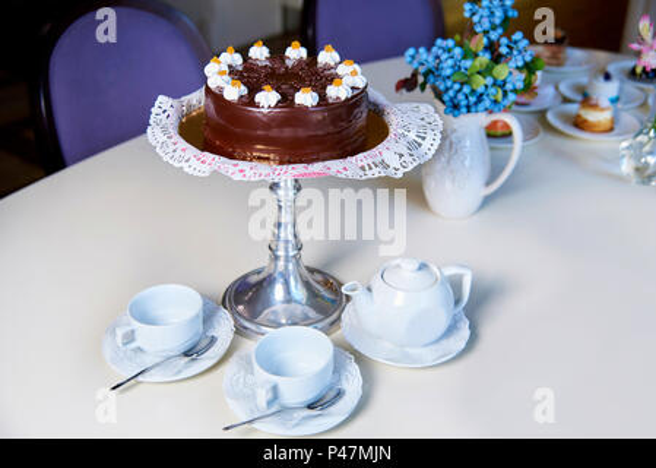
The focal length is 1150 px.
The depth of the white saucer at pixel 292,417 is 125cm.
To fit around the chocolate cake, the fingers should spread 19cm.
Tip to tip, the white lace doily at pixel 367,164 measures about 35cm.
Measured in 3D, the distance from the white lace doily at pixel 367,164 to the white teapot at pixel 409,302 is 17cm.
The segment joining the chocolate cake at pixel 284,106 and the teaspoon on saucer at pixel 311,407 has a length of 34cm.
